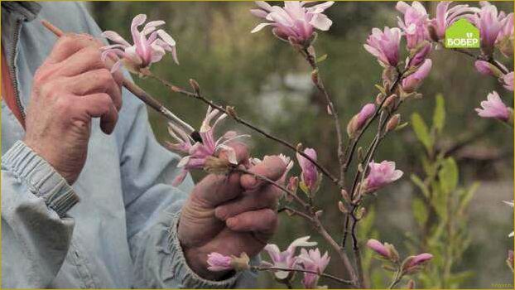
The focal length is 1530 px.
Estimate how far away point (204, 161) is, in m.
1.285
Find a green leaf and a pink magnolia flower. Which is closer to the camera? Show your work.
Green leaf: at (421, 131), depth ≈ 198.7 cm
Pink magnolia flower: at (201, 144), depth ≈ 129.3 cm
Comparison: 129.3 < 198.7
Answer: pink magnolia flower
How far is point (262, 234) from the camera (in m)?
1.517
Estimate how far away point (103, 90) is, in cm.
144.0
